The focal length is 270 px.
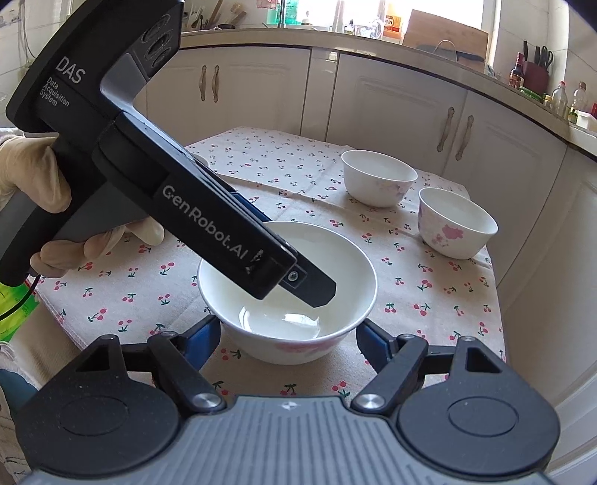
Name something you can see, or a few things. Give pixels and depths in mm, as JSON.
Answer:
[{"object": "desk", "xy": [466, 317], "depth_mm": 220}]

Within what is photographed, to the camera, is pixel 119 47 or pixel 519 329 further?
pixel 519 329

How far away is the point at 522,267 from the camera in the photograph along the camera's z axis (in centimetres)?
66.4

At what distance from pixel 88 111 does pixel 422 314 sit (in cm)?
26.4

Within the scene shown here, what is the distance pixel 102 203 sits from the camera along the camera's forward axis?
105 mm

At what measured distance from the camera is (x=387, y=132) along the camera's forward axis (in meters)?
0.731

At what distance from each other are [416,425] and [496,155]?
2.850ft

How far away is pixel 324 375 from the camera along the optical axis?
0.174 m

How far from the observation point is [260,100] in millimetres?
829

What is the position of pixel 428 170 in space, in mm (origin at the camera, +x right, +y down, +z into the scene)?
(422, -261, 737)

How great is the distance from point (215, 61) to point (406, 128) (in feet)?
2.266

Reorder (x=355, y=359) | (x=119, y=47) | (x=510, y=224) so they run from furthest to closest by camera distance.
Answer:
(x=510, y=224)
(x=355, y=359)
(x=119, y=47)

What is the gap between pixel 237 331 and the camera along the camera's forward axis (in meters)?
0.118

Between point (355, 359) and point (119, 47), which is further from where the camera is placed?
point (355, 359)

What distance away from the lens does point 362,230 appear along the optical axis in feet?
1.051

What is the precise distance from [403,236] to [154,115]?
1.199 m

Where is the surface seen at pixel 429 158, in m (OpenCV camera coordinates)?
(0.419, -0.293, 0.716)

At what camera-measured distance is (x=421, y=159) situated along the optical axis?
0.730 m
